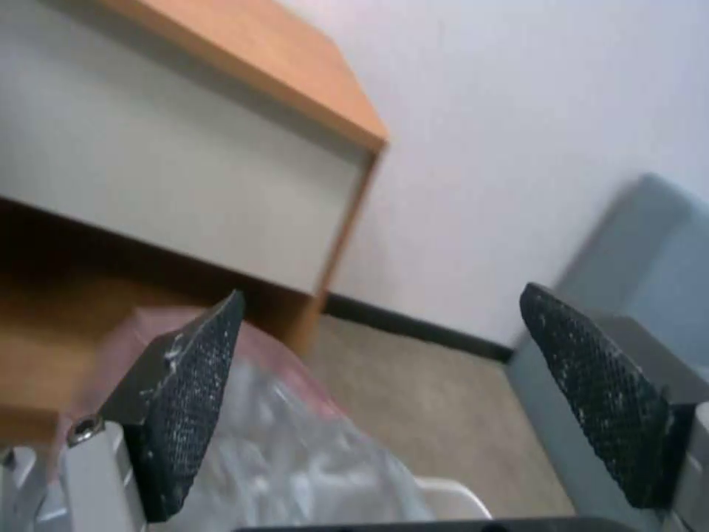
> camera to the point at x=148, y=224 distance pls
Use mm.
About 268 mm from the camera.
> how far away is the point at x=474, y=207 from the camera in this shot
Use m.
It's about 0.539 m away.
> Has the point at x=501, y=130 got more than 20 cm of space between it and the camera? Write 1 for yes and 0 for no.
1
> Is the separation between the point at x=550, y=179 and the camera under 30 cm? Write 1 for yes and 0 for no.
0
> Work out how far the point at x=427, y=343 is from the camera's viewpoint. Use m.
0.669 m or so.
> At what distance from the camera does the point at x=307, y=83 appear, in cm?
Looks like 24.2 cm.
